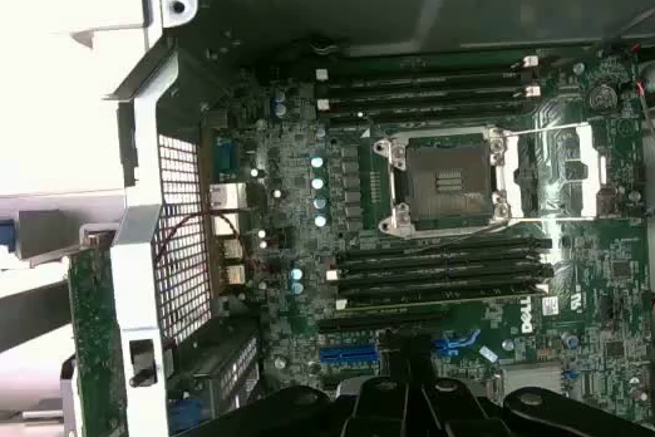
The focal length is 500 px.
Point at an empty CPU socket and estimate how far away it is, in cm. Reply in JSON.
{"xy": [447, 175], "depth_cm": 34.8}
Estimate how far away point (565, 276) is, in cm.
35.3
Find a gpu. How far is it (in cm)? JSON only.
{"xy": [94, 362], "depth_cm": 29.8}
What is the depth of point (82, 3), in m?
0.197
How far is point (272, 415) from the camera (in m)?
0.096
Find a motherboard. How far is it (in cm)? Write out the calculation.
Pixel: (482, 274)
Edge pixels: (220, 250), (645, 232)
Apparent span = sqrt((645 - 220)^2 + (250 - 232)^2) = 425 px
Physical span ≈ 29.9 cm
Distance = focal length * physical span / apparent span = 500 * 29.9 / 425 = 35.2 cm
